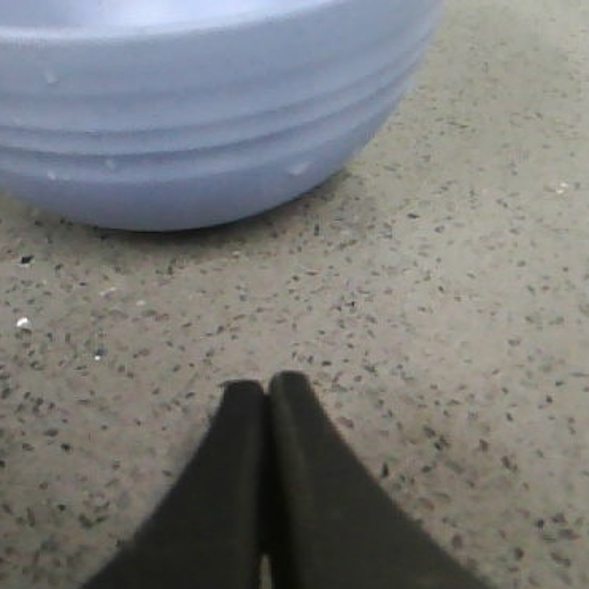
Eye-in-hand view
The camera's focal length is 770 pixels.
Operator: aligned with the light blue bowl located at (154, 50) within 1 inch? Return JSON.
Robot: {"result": false}
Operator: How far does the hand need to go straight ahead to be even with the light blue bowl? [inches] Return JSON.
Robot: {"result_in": 1.4}
